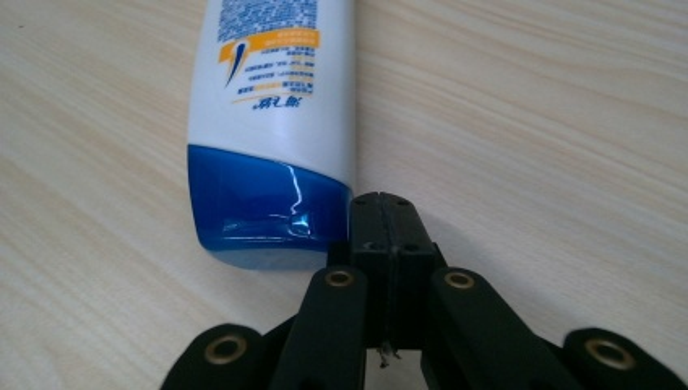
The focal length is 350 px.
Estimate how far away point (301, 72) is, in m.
0.117
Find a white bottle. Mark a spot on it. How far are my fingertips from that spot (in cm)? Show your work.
Where the fingertips would meet: at (371, 222), depth ≈ 11.2 cm
White bottle: at (271, 109), depth ≈ 11.2 cm
Ahead = object depth - fingertip depth = 11.2 - 11.2 = 0.0 cm
Right of the fingertips ≈ -3.2 cm
Down from the fingertips ≈ -3.6 cm
Straight-line distance = √(ahead² + right² + down²) = √(0.0² + (-3.2)² + (-3.6)²) = 4.8 cm
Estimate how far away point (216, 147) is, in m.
0.112
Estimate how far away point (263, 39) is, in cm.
12.1
